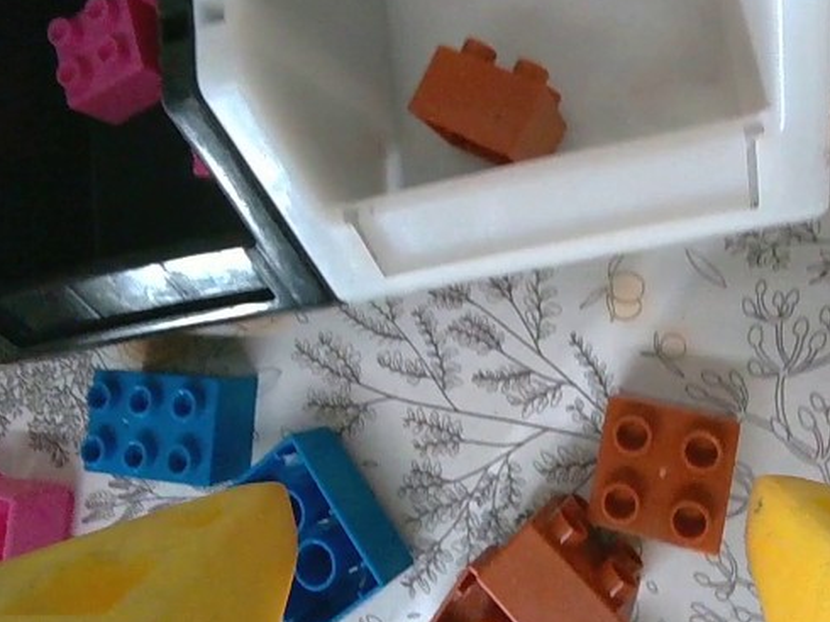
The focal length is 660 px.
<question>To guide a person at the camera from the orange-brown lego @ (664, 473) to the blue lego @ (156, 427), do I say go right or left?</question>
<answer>Left.</answer>
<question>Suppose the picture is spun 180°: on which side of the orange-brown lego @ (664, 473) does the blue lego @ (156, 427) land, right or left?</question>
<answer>Right.</answer>
